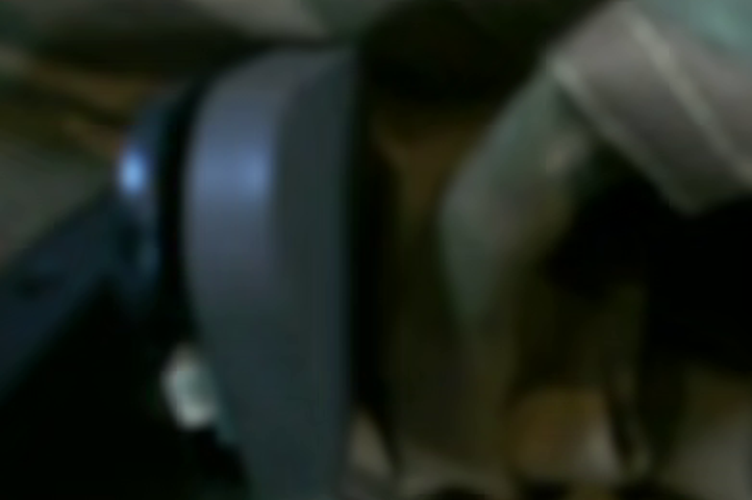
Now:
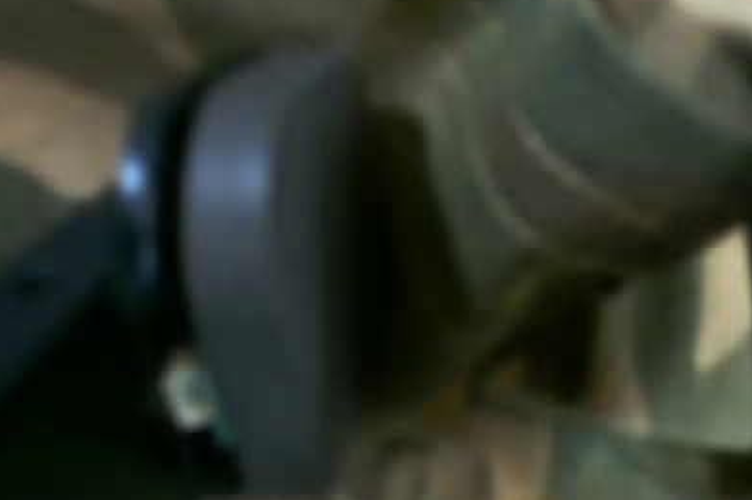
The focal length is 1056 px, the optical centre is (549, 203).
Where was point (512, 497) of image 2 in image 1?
out of view
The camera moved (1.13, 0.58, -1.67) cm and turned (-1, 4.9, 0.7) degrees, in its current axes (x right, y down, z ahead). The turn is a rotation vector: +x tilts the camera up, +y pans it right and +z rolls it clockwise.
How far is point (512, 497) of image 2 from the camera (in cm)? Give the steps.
Match in image 1: out of view, so can't triangulate
Depth by eye: about 14.2 cm
